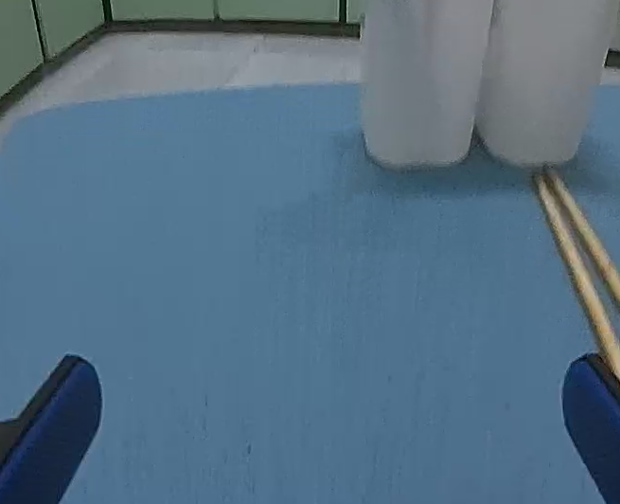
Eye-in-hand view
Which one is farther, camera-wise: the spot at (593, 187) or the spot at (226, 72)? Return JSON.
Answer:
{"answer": "spot at (226, 72)"}
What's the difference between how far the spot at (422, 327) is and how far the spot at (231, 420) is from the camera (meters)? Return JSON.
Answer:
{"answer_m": 0.033}
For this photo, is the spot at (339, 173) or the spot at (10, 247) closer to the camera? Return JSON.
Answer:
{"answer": "spot at (10, 247)"}
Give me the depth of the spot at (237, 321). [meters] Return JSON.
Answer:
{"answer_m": 0.253}
